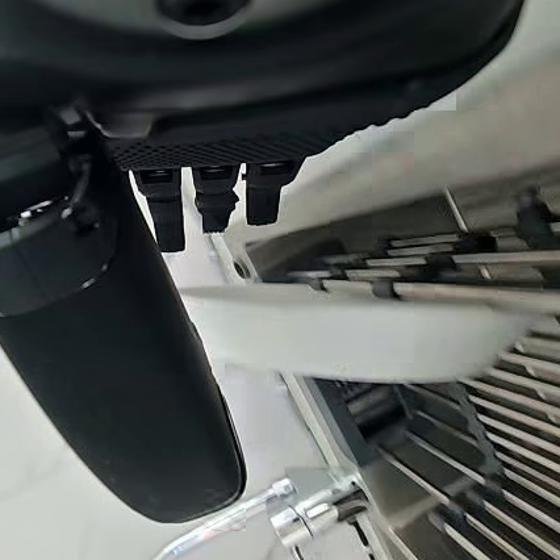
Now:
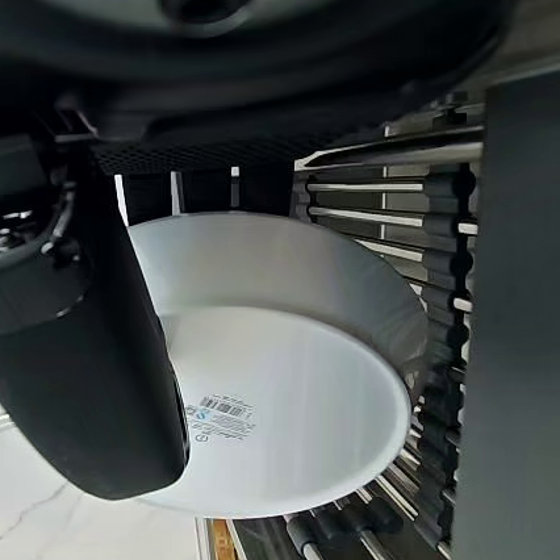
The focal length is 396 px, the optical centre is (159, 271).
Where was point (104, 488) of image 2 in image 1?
on the gripper
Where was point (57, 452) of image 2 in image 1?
on the gripper
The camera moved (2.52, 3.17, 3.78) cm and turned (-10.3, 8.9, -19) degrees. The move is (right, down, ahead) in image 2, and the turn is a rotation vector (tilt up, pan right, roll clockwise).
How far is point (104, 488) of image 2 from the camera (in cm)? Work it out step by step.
Same point in image 1: it moves with the camera, so can't triangulate
Depth by eye ~ 8.6 cm
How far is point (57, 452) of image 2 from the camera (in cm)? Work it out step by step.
Same point in image 1: it moves with the camera, so can't triangulate
Depth by eye ~ 7.8 cm
